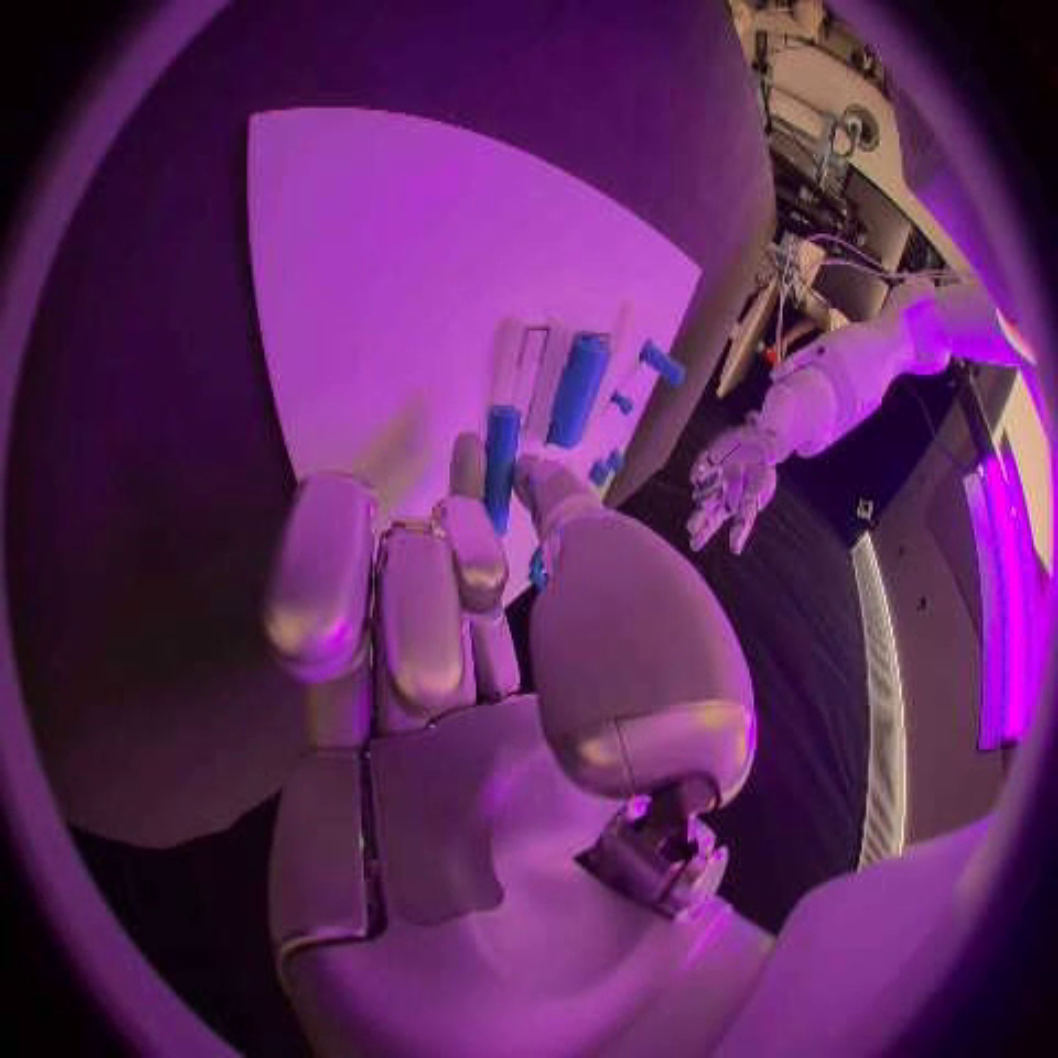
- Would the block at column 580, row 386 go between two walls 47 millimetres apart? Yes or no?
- Yes
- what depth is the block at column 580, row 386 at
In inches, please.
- The distance between the lens and the block at column 580, row 386 is 6.7 inches.
